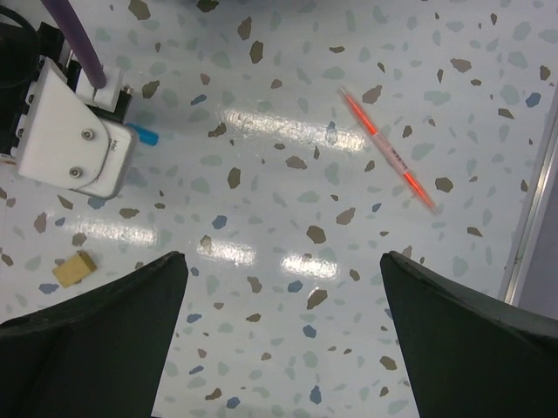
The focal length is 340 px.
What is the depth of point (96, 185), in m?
0.175
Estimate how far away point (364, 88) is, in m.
0.326
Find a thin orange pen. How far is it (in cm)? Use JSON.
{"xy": [380, 141], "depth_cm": 32.5}
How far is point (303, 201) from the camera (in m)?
0.339
